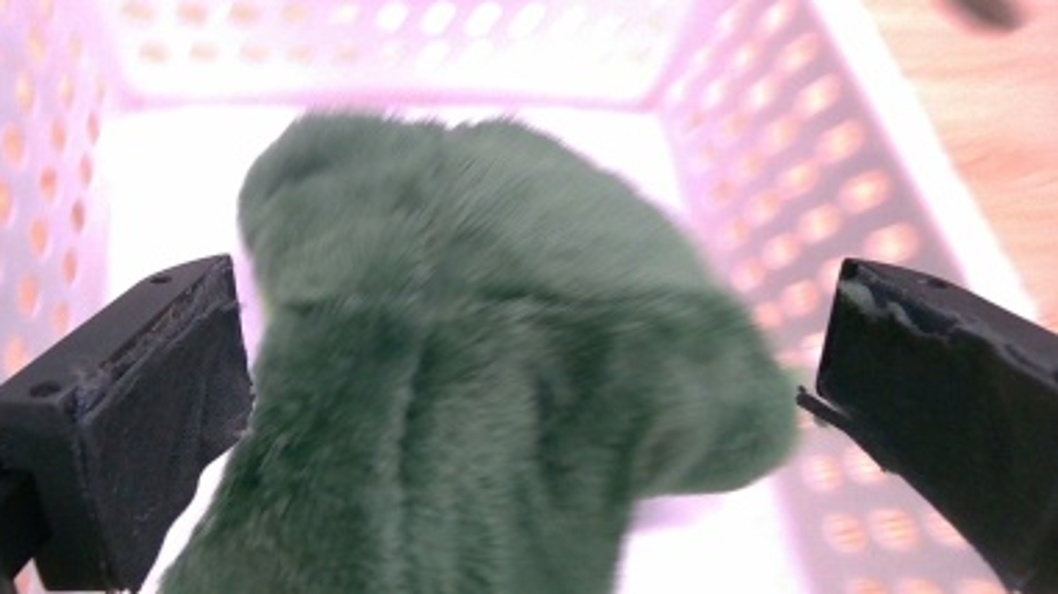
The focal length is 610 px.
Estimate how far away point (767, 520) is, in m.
0.175
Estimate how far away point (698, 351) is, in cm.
11.8
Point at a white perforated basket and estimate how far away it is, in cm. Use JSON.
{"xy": [837, 201], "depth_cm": 15.6}
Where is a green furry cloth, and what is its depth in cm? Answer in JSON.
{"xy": [479, 395], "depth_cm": 11.1}
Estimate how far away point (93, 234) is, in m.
0.169
